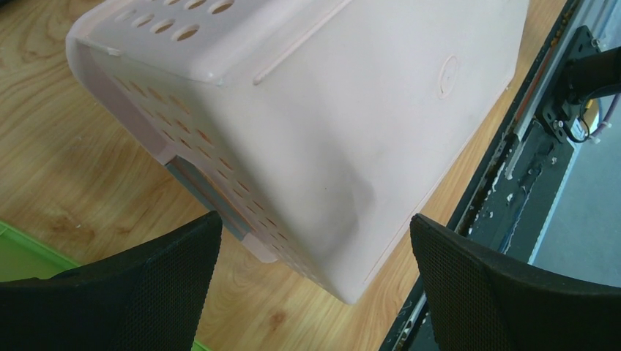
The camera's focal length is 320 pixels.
The straight-line distance between the gripper tips and the green container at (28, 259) is 18.0 cm.
